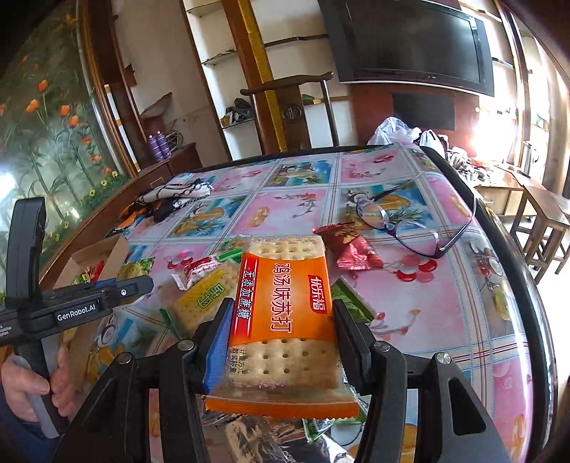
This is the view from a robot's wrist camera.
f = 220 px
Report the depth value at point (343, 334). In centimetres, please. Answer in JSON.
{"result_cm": 9}
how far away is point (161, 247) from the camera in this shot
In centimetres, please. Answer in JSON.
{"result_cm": 34}
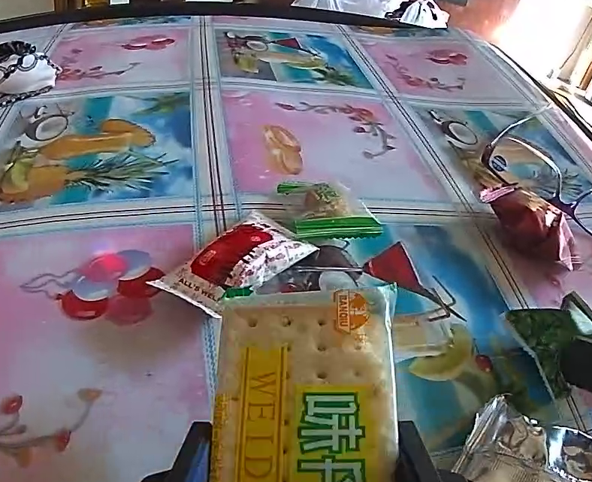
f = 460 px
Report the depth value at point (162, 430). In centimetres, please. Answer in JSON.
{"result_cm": 15}
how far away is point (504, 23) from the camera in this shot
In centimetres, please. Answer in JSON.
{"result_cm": 168}
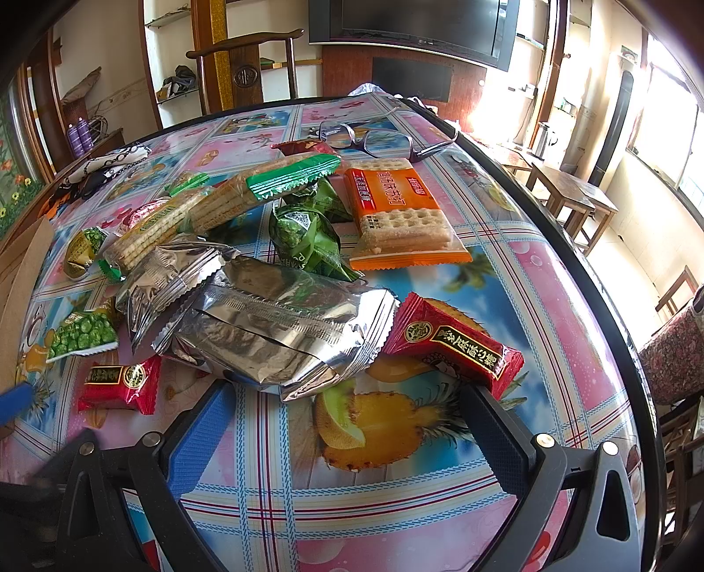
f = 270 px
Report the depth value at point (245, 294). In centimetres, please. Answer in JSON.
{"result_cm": 12}
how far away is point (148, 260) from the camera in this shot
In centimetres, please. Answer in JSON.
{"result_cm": 11}
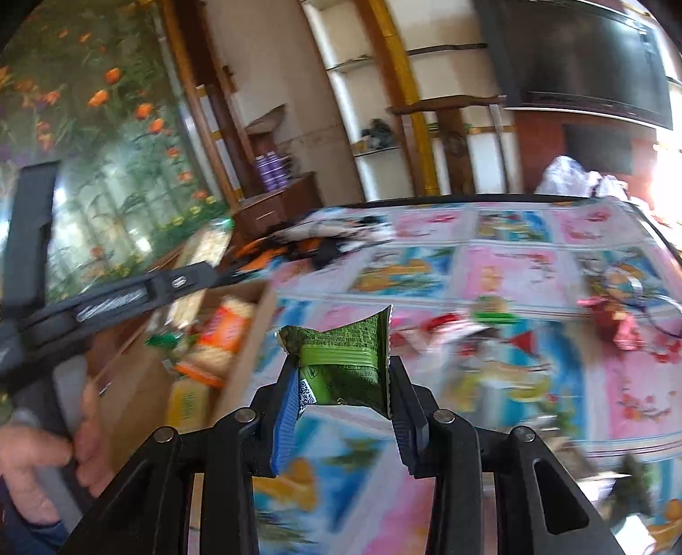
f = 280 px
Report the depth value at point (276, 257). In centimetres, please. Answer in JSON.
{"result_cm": 52}
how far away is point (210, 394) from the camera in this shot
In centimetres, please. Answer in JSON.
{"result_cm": 23}
